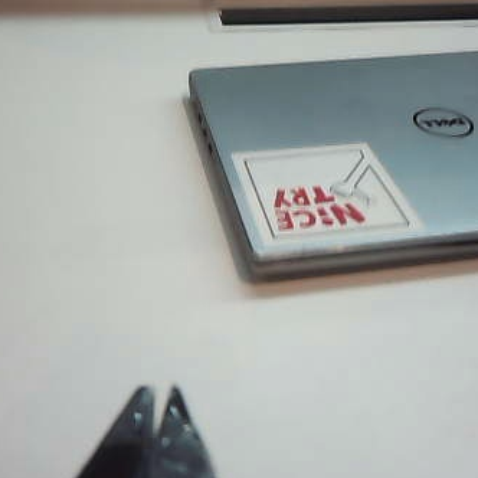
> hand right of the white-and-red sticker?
No
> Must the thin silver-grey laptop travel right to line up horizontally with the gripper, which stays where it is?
No
